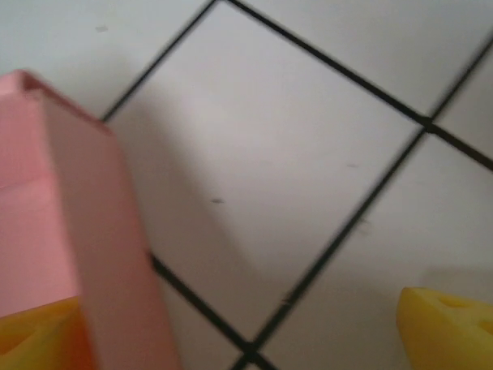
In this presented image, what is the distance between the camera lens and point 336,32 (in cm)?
12.7

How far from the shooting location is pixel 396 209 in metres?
0.109

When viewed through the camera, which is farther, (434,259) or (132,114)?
(132,114)

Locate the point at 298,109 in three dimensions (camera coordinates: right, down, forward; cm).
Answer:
(2.0, -2.9, 12.1)

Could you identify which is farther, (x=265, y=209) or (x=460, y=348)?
(x=265, y=209)

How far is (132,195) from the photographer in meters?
0.119

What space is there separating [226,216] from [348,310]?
0.051 m

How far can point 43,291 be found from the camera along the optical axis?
116 millimetres

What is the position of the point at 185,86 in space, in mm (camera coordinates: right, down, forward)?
(-25, -40, 129)

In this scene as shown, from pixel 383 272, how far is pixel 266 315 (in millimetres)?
42

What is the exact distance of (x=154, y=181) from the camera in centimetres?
12.1

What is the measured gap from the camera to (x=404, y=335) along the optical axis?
0.090 m

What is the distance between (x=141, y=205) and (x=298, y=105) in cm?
7.0

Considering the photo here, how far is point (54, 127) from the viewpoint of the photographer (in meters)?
0.087

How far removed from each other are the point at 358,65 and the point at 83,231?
0.110 m

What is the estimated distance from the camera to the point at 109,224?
0.313 feet

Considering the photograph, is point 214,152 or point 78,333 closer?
point 78,333
